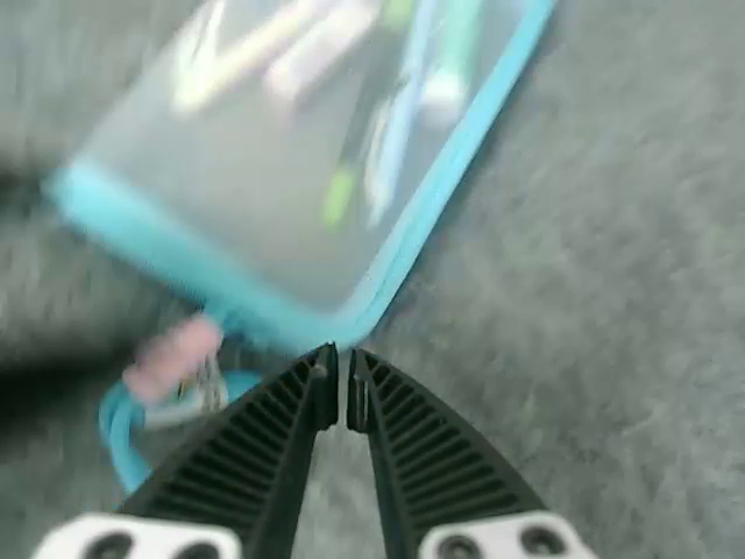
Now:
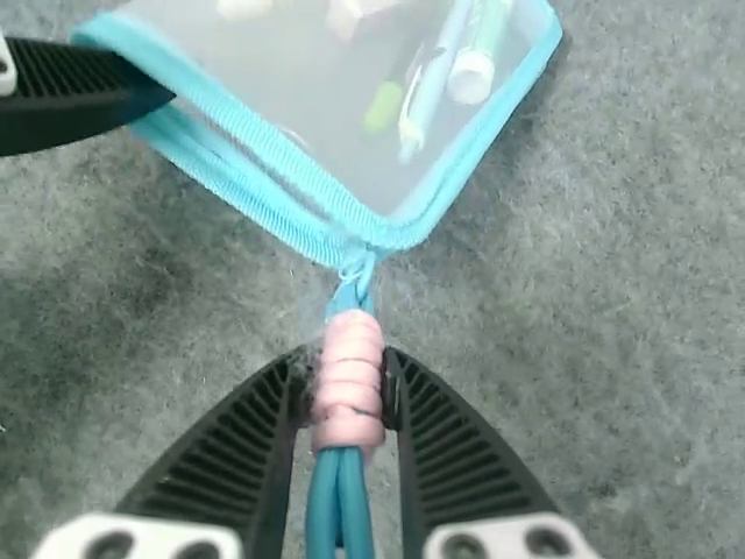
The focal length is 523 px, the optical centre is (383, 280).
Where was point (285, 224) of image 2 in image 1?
moved
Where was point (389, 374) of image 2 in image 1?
on the gripper
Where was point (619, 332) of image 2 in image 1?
[639, 459]
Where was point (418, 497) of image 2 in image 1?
on the gripper
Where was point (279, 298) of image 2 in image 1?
hidden
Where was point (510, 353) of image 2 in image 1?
hidden
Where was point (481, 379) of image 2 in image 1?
hidden
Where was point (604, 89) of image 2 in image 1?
[604, 155]
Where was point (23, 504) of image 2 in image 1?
out of view
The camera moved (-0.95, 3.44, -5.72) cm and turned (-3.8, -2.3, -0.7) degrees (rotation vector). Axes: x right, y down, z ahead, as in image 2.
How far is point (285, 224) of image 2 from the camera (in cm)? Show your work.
In image 1: it moved, so can't triangulate
Estimated depth ~ 21.5 cm
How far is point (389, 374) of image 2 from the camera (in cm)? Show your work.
In image 1: it moves with the camera, so can't triangulate
Estimated depth ~ 12.4 cm
